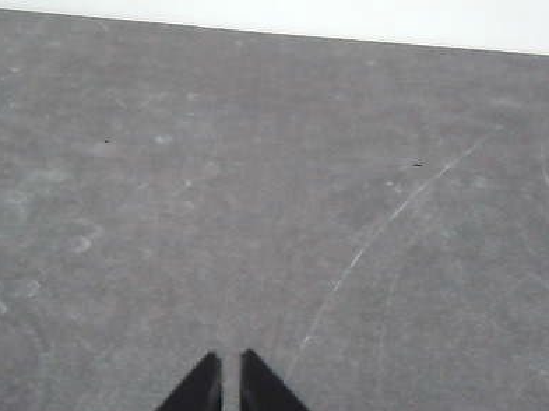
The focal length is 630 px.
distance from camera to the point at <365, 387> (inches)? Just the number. 11
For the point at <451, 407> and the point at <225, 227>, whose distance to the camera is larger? point at <225, 227>
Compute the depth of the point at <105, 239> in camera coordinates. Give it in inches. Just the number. 14
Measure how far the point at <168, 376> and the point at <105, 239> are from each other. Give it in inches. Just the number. 4
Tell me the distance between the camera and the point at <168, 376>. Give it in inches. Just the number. 11
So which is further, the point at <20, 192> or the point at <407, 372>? point at <20, 192>
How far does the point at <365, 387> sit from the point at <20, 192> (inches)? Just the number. 9
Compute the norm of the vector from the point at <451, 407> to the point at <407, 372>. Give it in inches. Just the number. 1
